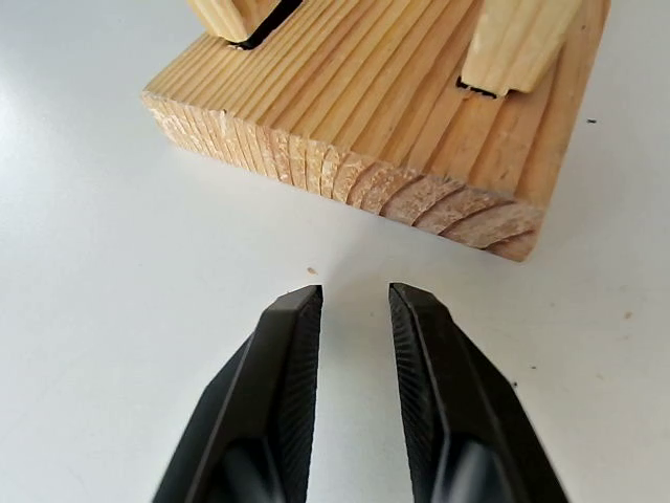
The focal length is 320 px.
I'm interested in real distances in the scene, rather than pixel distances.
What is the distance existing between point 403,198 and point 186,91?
10.1 centimetres

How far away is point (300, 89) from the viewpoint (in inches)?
4.84

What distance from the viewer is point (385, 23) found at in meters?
0.14

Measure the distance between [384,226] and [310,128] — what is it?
0.145ft

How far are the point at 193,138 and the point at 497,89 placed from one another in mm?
124

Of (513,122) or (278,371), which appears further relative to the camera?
(513,122)

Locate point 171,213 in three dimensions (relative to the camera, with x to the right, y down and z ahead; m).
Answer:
(-0.073, -0.025, 0.135)

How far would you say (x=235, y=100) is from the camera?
0.12 meters

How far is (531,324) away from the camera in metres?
0.10

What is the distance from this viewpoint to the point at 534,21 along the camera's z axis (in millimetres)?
83

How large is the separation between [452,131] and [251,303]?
88mm

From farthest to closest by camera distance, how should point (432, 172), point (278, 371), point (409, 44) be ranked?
1. point (409, 44)
2. point (432, 172)
3. point (278, 371)

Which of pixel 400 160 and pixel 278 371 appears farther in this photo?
pixel 400 160

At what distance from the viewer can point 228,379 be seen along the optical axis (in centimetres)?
6.3

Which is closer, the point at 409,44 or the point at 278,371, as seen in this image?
the point at 278,371

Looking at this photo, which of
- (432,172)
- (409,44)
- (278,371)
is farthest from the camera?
(409,44)

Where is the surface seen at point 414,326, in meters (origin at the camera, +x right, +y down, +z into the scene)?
(0.016, 0.012, 0.071)

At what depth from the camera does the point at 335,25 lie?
14.0cm

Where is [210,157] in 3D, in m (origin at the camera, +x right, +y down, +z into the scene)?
(-0.062, -0.053, 0.148)

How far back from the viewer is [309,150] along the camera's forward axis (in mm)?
114

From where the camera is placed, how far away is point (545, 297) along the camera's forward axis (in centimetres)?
10.1

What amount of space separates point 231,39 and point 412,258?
122mm

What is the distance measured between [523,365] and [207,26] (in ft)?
0.59
